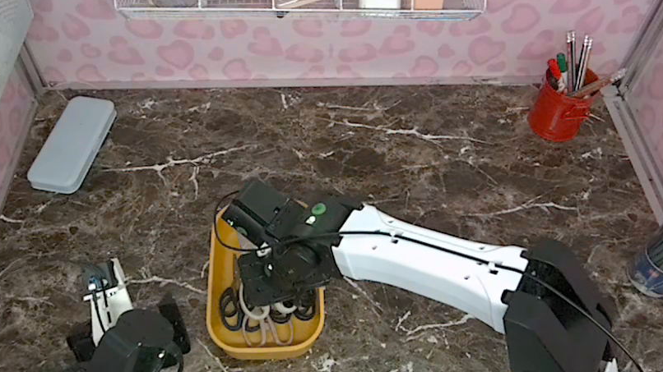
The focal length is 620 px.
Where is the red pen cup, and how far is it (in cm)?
(556, 117), 113.2 cm
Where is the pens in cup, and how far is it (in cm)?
(567, 72), 110.5 cm
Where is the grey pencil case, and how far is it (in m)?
(76, 136), 1.133 m
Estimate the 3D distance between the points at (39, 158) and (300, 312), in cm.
54.5
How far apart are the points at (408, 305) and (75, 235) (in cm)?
55.2
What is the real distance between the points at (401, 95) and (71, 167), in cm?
63.4
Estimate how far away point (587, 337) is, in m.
0.53
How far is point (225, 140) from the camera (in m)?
1.15
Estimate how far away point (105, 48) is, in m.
1.21
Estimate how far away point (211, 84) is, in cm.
125.9
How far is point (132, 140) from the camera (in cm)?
115.2
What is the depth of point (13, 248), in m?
1.01
